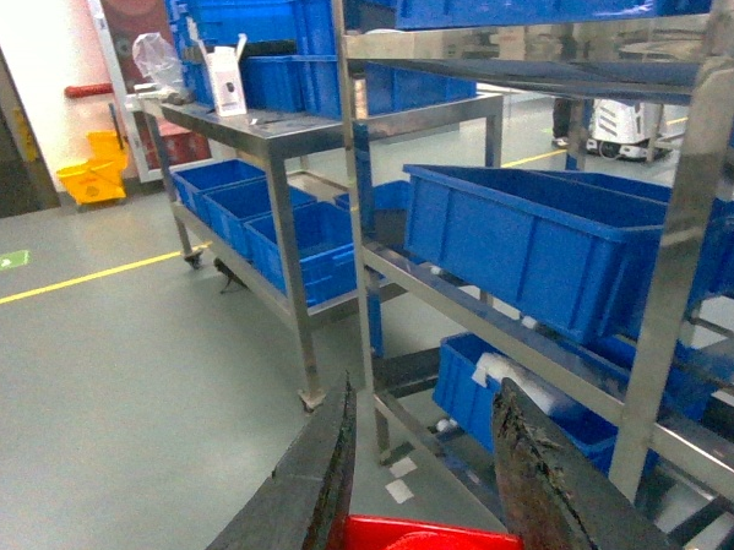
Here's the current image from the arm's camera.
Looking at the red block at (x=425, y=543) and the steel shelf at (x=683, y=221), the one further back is the steel shelf.
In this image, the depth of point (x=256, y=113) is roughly 1.647 m.
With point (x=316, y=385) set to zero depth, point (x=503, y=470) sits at -1.414 m.
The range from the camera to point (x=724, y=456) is 0.500 m.
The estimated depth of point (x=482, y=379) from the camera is 1.038 m.
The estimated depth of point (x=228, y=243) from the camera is 1.939 m.
